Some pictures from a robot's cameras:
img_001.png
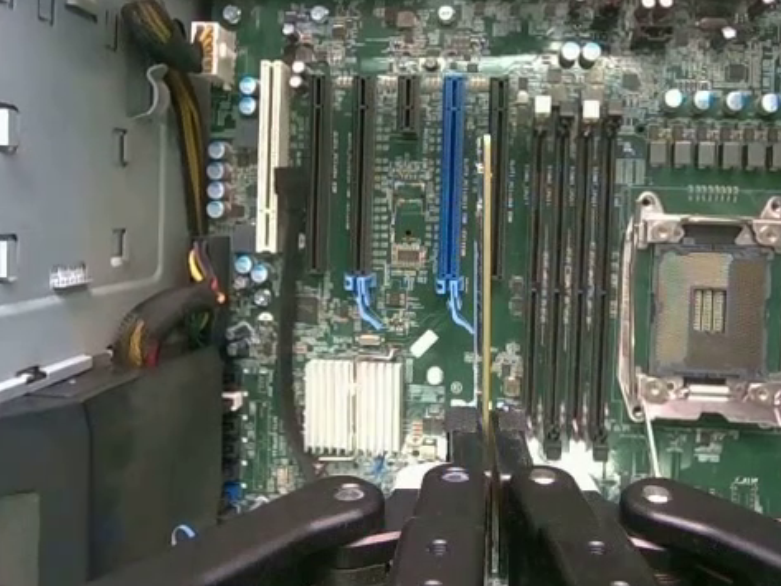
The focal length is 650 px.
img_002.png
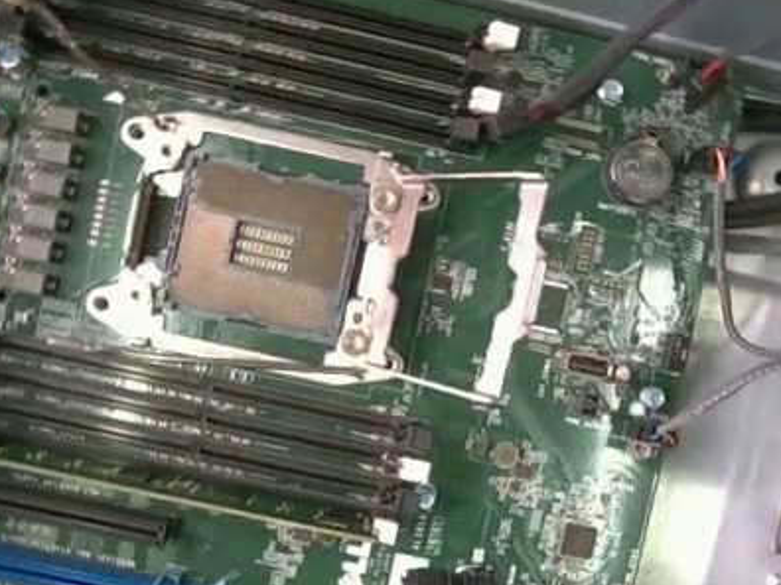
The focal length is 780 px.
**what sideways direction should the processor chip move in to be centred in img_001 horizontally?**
left

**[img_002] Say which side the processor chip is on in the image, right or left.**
left

